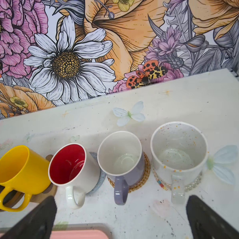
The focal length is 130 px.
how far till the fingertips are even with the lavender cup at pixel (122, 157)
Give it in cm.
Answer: 19.9 centimetres
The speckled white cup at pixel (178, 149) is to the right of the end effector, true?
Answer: Yes
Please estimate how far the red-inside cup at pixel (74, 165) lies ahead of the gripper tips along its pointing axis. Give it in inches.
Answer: 8.0 inches
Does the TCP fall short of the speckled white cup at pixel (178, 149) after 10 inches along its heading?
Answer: No
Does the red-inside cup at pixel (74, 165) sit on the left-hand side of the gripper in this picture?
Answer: Yes
